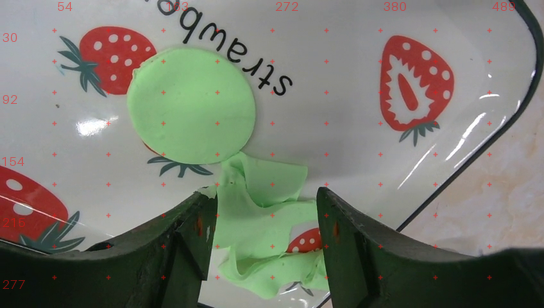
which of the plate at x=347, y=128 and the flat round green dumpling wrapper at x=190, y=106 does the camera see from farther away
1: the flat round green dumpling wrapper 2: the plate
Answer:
2
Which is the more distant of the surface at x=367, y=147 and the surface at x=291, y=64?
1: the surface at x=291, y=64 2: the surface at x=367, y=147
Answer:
2
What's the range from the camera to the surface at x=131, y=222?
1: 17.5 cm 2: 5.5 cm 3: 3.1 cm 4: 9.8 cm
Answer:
1
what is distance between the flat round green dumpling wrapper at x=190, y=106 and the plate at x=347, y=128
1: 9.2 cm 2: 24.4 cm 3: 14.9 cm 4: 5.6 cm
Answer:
1
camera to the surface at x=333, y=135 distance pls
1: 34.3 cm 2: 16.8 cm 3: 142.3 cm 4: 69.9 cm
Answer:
2
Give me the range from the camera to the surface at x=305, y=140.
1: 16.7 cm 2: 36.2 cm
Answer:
1
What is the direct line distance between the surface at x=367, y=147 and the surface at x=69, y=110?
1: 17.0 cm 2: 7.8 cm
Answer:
1
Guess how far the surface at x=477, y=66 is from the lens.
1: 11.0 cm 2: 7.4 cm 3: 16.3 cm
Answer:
3
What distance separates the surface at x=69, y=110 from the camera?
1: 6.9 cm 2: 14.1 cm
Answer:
2
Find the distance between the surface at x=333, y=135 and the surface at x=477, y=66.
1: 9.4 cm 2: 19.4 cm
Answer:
1
